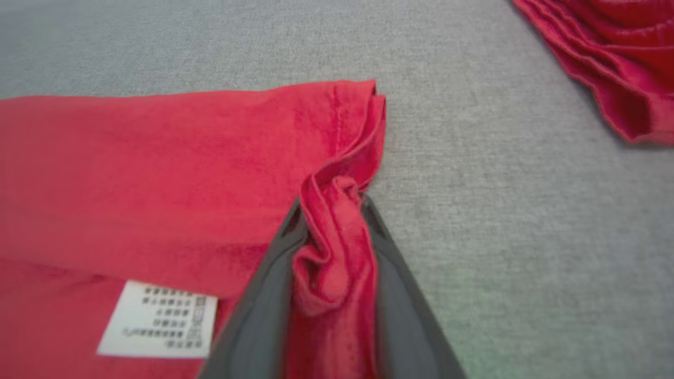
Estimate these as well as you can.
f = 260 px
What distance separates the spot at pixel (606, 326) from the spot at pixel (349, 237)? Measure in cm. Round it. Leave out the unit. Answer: 8
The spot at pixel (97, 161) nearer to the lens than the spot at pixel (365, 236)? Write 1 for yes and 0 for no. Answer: 0
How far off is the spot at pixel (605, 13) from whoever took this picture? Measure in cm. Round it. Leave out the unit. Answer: 11
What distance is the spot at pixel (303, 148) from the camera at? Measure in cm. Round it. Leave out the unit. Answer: 10
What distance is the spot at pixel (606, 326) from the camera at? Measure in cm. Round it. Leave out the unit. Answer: 7
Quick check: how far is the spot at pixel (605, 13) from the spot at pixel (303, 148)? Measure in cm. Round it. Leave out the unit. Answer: 15
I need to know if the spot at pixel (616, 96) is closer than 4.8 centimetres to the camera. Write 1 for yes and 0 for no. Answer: 0
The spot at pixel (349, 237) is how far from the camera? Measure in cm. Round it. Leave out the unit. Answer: 8
